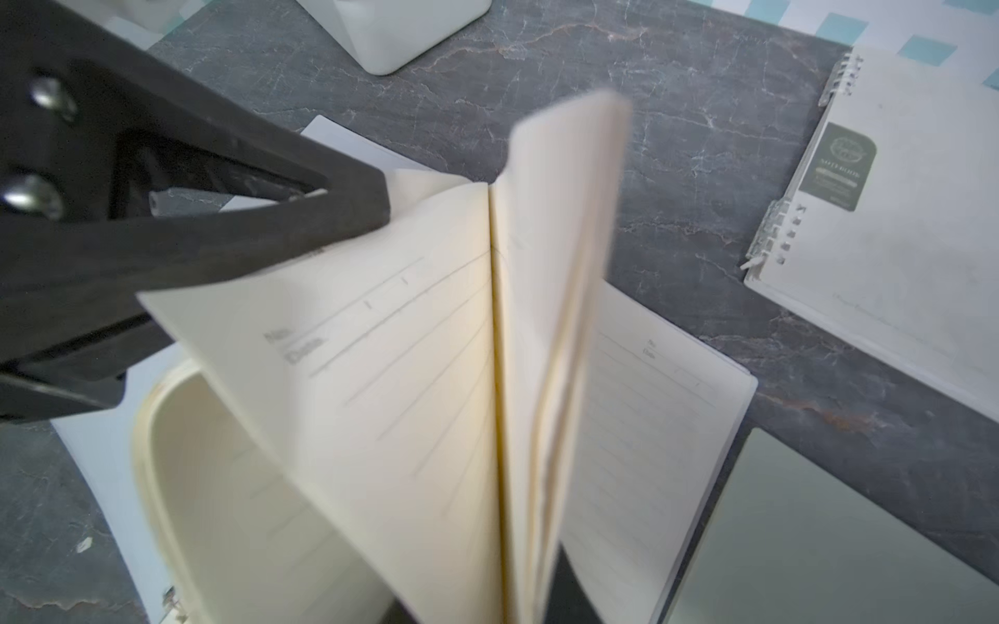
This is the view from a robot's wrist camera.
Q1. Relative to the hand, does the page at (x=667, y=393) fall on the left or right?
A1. Right

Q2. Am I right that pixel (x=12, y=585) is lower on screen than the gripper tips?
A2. Yes

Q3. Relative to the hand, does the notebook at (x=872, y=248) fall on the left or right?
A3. Right

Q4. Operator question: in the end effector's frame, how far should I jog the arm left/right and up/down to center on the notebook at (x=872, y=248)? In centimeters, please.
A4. 22.3 centimeters right / 2.2 centimeters up

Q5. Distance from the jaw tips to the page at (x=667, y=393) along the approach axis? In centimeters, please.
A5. 9.1 centimeters

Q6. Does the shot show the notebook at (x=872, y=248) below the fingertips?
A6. No

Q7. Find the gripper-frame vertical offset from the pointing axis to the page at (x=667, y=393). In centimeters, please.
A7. 4.1 centimeters down

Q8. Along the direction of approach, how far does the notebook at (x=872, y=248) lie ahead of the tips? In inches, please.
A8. 5.4 inches

